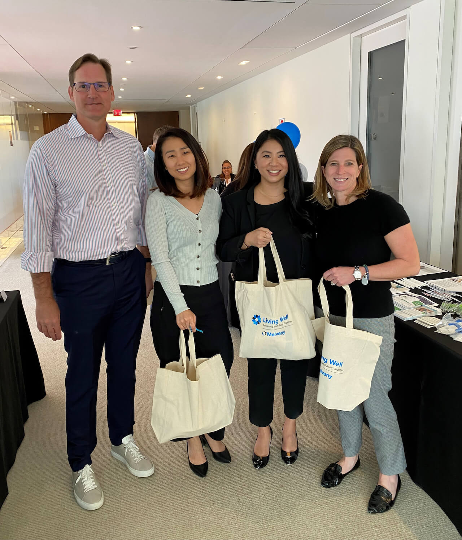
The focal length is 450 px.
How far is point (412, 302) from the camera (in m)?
2.430
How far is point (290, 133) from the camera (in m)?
5.324
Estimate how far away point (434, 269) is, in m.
3.076
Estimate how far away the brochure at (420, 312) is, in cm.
225.4
